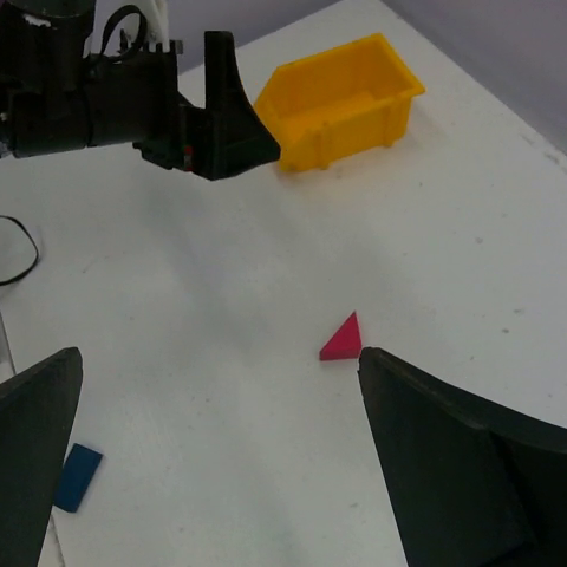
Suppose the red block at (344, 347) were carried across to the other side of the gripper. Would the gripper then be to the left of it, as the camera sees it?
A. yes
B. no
B
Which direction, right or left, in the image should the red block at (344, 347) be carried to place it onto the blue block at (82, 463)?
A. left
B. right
A
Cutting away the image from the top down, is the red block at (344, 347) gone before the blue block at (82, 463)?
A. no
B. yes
B
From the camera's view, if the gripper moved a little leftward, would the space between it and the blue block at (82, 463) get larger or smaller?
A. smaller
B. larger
A
